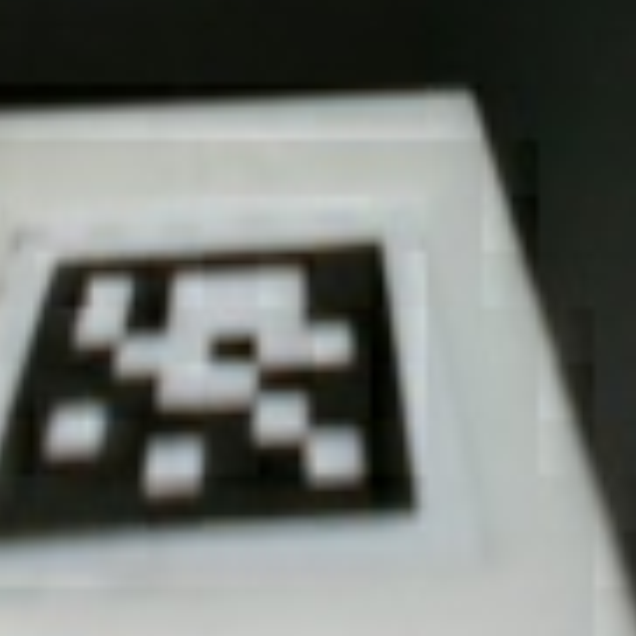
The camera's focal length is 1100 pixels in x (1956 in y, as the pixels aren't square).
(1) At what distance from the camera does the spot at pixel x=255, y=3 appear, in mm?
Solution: 95 millimetres
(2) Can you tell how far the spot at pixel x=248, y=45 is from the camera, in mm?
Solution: 96 millimetres
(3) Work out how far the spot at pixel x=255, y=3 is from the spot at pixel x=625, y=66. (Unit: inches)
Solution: 1.3 inches
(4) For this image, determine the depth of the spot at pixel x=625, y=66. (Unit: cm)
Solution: 9.9 centimetres
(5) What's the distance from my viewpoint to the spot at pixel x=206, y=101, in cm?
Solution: 9.7 centimetres
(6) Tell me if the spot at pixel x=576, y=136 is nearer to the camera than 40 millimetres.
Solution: nope
